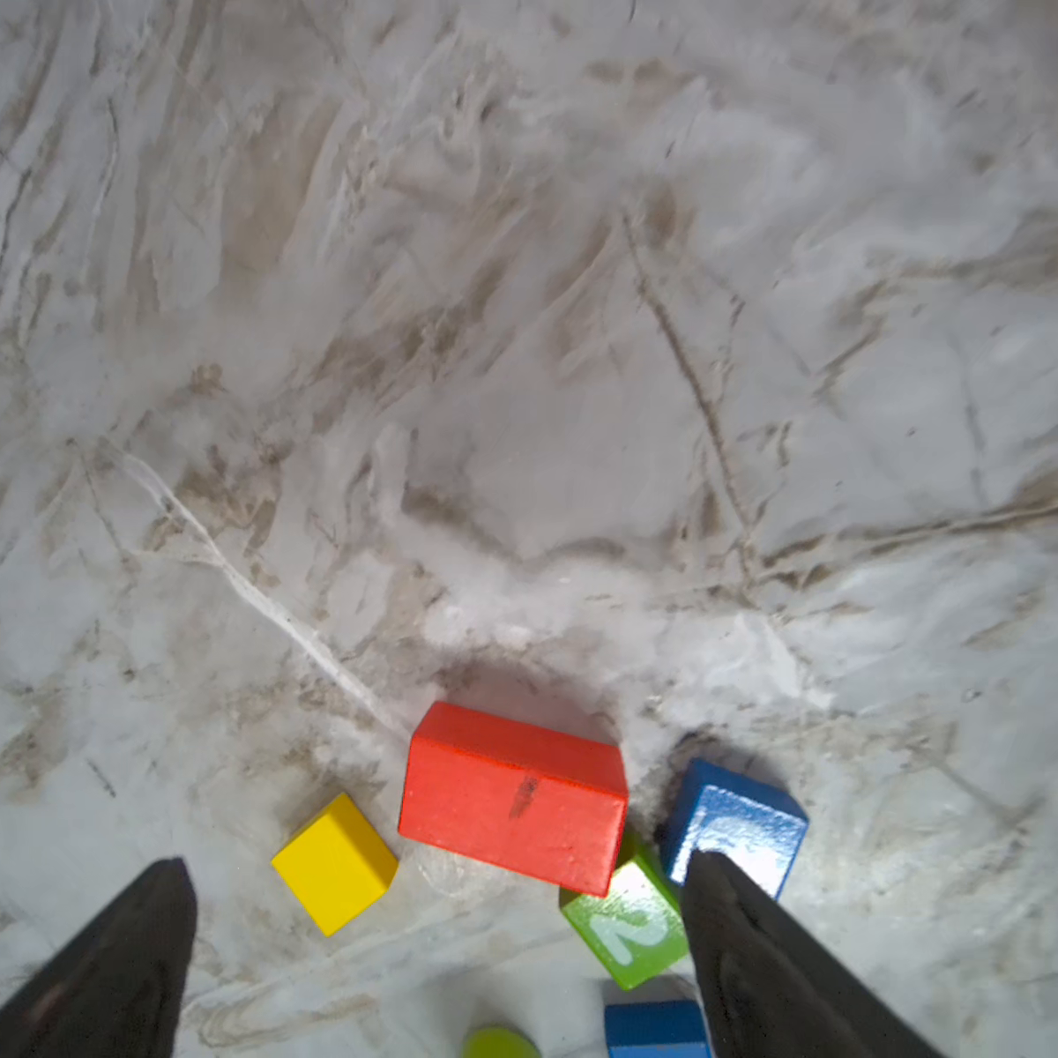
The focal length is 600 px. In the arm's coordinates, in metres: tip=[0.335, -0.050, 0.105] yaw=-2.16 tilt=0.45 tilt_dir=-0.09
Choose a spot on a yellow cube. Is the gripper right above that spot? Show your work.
Yellow cube: pixel (334, 865)
Spot straight below the gripper: (505, 702)
Error right in the picture ≈ -0.055 m
Error up in the picture ≈ -0.050 m
Picture right, in the arm's axes = (cos(yaw), sin(yaw)) = (cos(-2.16), sin(-2.16)) = (-0.556, -0.831)
Picture up, in the arm's axes = (-sin(yaw), cos(yaw)) = (0.831, -0.556)
Move = error right × picture right + error up × picture up = -0.055 × (-0.556, -0.831) + (-0.050) × (0.831, -0.556) = (-0.011, 0.074) m
New position = tip + move = (0.335, -0.050) + (-0.011, 0.074) = (0.324, 0.024) m
Distance to move = √((-0.011)² + 0.074²) = 0.075 m
Lined up (within 0.02 m)? 0.075 ≥ 0.02, so no
